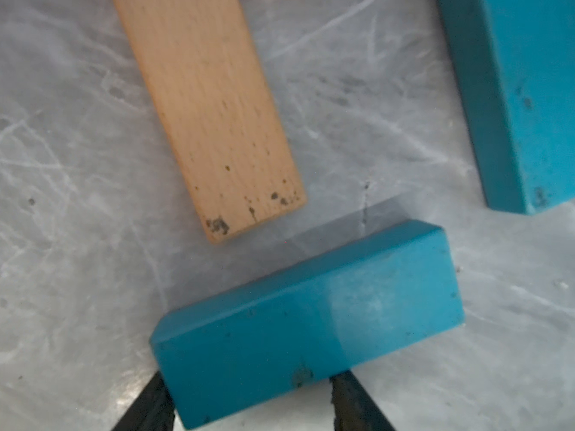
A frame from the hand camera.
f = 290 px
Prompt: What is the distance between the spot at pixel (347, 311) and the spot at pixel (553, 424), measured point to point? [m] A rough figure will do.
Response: 0.11 m

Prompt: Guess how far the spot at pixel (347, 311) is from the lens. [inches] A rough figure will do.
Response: 3 in

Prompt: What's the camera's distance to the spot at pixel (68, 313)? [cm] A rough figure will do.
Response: 9 cm

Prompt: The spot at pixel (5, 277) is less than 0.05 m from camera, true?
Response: no

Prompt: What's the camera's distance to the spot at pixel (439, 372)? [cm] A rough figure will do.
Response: 11 cm

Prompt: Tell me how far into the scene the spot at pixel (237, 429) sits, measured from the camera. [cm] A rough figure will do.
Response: 10 cm

